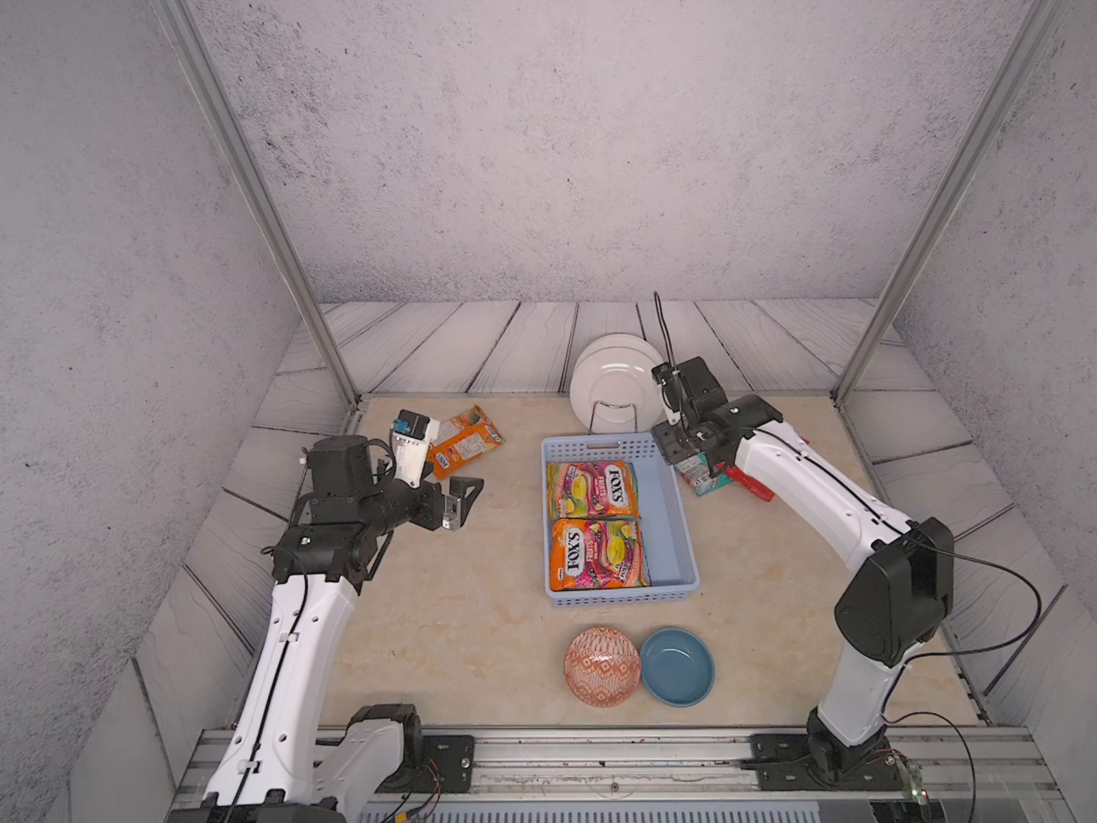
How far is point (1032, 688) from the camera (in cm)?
76.7
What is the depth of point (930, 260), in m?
0.97
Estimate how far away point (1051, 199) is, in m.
0.72
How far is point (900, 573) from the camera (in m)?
0.46
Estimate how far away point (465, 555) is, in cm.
98.2
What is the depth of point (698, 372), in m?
0.67
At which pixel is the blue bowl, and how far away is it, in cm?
(677, 666), 82.7 cm
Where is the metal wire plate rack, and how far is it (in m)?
(598, 403), 1.043 m
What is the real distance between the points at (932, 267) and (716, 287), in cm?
38.8
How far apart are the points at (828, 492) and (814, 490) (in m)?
0.01
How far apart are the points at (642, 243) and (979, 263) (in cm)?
55.8
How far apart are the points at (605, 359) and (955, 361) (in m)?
0.62
